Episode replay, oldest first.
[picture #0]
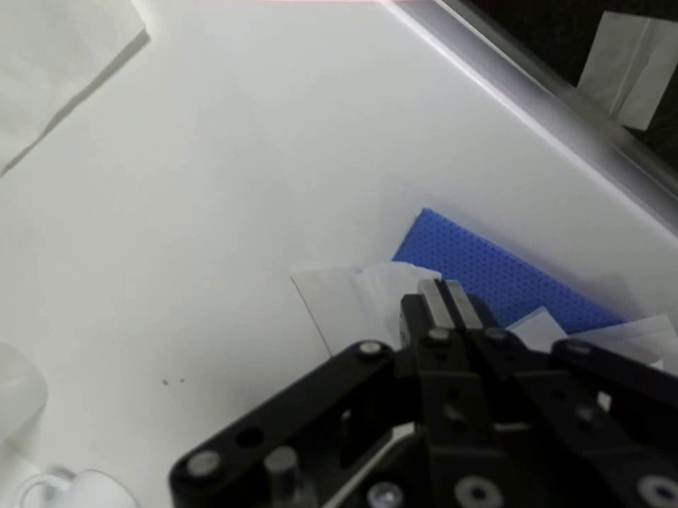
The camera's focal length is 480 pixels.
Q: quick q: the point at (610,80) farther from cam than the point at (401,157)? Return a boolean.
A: true
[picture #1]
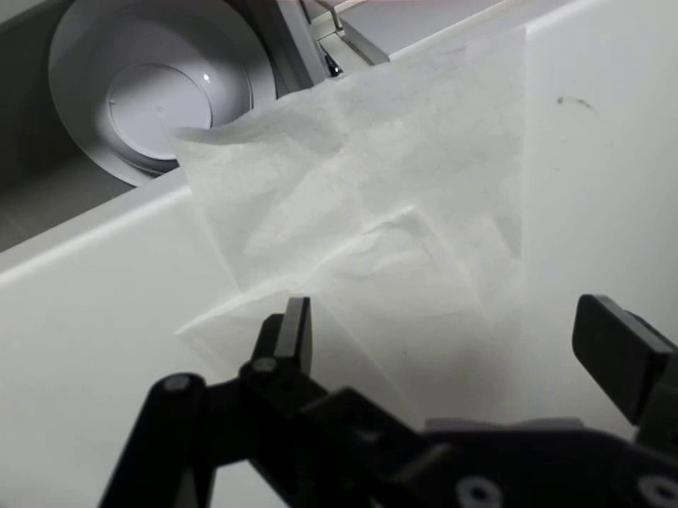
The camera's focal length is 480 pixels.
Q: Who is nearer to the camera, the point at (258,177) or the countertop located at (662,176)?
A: the point at (258,177)
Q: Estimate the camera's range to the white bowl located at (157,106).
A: 0.34 metres
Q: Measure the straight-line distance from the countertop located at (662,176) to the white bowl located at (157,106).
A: 0.32 metres
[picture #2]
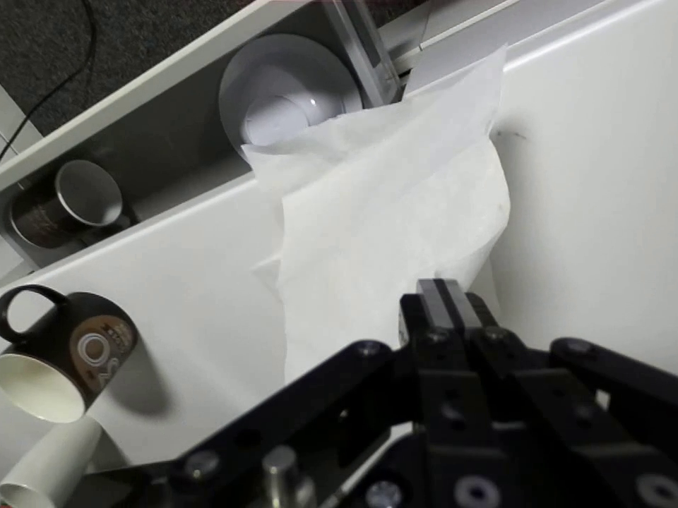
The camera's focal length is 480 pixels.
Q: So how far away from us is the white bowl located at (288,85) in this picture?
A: 0.49 metres
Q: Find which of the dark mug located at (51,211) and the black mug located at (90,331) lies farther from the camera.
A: the dark mug
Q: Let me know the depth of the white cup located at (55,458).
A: 0.55 metres
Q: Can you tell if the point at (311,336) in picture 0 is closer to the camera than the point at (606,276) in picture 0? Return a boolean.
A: false
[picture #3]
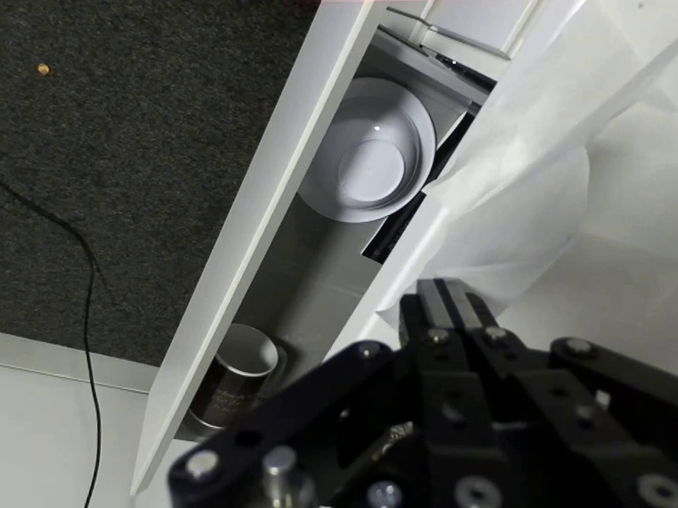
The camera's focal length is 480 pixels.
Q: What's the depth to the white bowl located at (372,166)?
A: 0.49 metres
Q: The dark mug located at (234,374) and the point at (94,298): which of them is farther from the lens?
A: the point at (94,298)
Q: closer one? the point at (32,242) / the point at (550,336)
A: the point at (550,336)
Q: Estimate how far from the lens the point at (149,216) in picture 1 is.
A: 0.22 metres
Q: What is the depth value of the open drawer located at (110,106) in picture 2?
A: 0.43 metres
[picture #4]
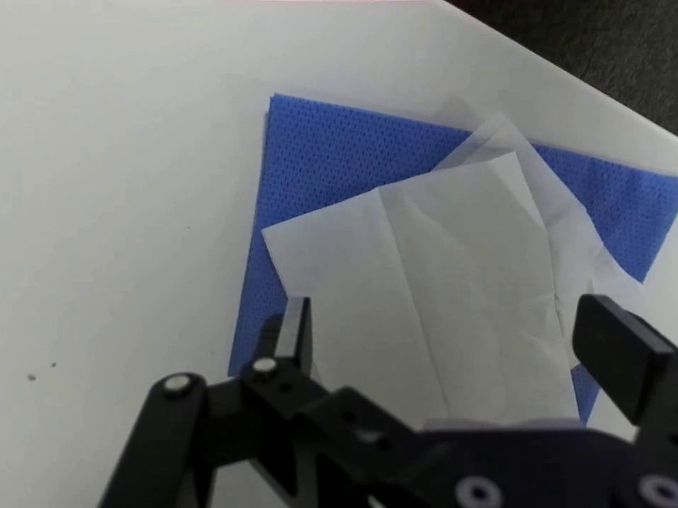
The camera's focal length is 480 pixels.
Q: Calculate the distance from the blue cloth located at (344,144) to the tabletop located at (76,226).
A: 0.16 metres
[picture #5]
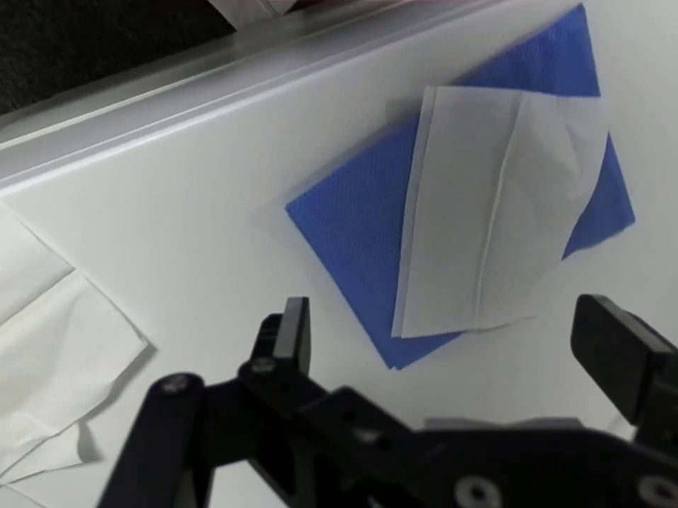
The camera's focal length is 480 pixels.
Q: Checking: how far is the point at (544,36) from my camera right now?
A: 0.33 metres
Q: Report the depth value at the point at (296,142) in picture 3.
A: 0.38 metres
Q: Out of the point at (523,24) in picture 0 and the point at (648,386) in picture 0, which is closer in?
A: the point at (648,386) in picture 0
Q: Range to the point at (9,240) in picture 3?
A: 1.26 metres
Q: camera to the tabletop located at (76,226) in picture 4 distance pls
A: 0.28 metres
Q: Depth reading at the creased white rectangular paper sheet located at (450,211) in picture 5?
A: 0.36 metres
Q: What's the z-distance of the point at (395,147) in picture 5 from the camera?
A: 0.33 metres
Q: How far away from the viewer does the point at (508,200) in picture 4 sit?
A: 0.27 metres
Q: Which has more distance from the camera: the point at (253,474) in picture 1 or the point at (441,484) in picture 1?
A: the point at (253,474) in picture 1
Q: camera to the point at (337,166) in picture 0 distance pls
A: 0.26 metres
